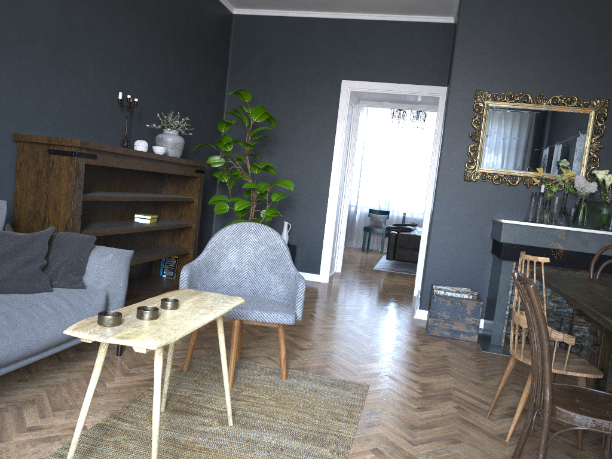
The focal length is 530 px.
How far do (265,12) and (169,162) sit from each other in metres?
2.76

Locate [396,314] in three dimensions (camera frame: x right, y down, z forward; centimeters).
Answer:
(82, 69, 482)

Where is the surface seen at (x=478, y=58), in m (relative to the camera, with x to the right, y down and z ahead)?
(1.47, -1.53, 4.51)

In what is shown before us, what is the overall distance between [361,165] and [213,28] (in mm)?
5254

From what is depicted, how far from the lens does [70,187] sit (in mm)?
3108

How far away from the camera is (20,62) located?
10.3 ft

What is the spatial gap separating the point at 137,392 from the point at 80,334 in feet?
3.39

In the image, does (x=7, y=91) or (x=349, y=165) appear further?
(x=349, y=165)

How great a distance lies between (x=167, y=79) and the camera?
4850mm

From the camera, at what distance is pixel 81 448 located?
6.35 ft

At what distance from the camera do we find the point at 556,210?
4.24 metres

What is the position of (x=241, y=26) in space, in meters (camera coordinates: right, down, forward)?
(-0.74, -2.44, 6.11)

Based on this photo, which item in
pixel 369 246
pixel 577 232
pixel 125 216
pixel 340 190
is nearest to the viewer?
pixel 577 232

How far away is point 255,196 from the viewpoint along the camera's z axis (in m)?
5.18

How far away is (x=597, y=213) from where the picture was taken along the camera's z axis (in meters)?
4.11

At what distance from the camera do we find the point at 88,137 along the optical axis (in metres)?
3.84

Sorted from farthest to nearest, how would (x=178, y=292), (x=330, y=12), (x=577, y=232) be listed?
1. (x=330, y=12)
2. (x=577, y=232)
3. (x=178, y=292)

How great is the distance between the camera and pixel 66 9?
3.46 meters

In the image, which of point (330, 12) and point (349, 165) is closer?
point (330, 12)

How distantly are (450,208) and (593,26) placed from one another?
1.84 meters

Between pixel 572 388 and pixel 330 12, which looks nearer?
pixel 572 388

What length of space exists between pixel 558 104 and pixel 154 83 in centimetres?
344

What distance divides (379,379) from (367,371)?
0.13 m
